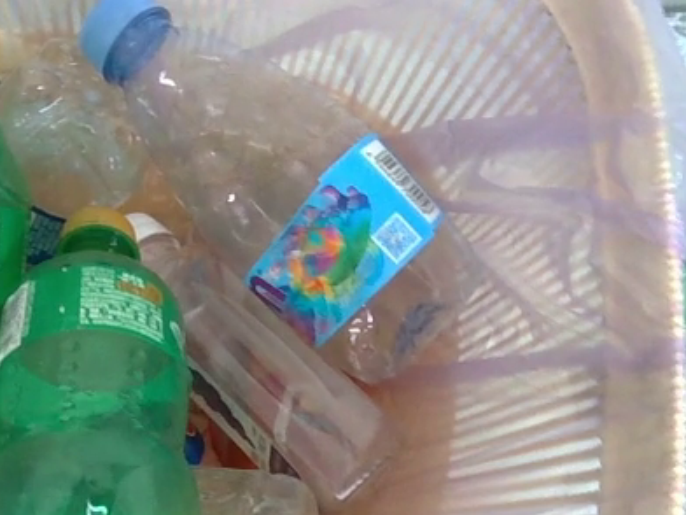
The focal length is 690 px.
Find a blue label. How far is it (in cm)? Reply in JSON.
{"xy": [366, 221], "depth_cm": 21.9}
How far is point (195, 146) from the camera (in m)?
0.245
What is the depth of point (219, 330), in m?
0.274
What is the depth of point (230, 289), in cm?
27.3
